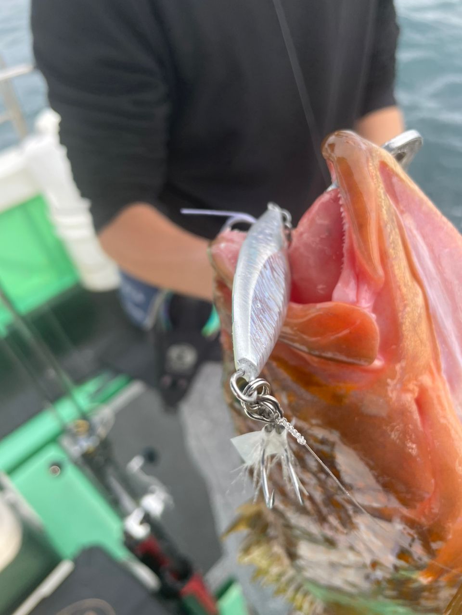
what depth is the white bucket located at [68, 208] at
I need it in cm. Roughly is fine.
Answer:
Around 112 cm.
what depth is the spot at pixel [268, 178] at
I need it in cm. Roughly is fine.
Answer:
Around 72 cm.
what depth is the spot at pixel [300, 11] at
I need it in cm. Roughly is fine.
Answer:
Around 61 cm.
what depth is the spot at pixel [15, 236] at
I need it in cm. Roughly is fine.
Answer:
Around 119 cm.
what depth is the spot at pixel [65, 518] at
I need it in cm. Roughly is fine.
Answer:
Around 90 cm.
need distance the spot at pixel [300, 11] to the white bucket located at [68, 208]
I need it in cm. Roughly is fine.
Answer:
Close to 66 cm.
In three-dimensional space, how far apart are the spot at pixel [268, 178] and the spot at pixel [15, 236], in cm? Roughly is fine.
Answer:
Roughly 68 cm in a straight line.
